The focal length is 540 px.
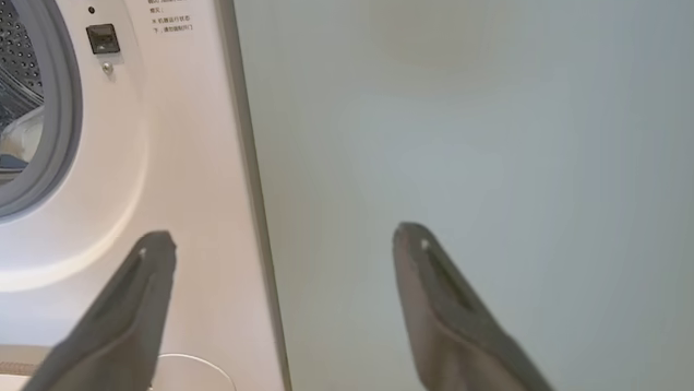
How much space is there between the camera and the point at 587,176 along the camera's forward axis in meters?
0.43

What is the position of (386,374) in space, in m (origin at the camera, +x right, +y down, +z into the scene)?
(0.039, 0.185, 0.568)

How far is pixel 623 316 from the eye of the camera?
0.51 meters

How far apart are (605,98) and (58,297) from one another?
0.54 m

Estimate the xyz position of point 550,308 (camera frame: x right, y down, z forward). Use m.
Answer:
(0.181, 0.102, 0.506)

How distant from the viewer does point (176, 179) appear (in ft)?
1.45

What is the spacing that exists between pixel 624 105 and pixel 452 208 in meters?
0.14

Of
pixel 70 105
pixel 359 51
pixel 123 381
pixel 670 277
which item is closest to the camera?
pixel 123 381

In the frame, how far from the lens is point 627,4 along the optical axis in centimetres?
35.8

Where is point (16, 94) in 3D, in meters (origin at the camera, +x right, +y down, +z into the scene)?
(-0.474, -0.144, 0.708)

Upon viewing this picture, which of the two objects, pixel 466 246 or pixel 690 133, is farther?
pixel 466 246

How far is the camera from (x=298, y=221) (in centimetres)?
46.1

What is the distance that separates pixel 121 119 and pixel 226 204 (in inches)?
4.50

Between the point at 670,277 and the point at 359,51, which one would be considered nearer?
the point at 359,51

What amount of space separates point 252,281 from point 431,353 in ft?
1.41

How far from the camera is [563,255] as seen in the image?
1.552 feet

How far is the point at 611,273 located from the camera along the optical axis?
48.2 cm

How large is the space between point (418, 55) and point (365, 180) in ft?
0.36

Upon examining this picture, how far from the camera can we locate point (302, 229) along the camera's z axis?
466mm

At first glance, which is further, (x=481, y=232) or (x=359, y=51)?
(x=481, y=232)

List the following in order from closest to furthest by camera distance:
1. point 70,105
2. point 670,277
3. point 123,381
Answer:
point 123,381
point 70,105
point 670,277

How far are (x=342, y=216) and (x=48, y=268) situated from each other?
0.32 metres

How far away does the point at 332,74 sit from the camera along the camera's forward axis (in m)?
0.39
